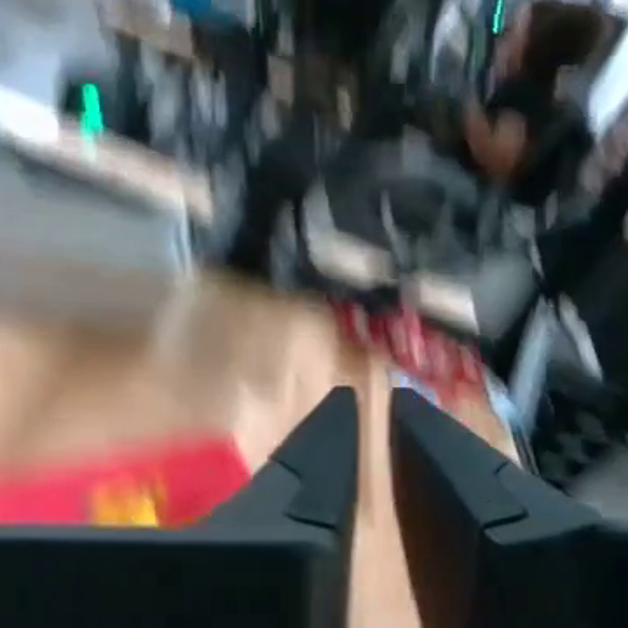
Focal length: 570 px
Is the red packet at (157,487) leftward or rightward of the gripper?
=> left
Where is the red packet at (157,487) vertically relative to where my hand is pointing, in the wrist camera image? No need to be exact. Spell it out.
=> down by eighteen centimetres
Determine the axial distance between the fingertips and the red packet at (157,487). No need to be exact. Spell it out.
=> twenty-two centimetres
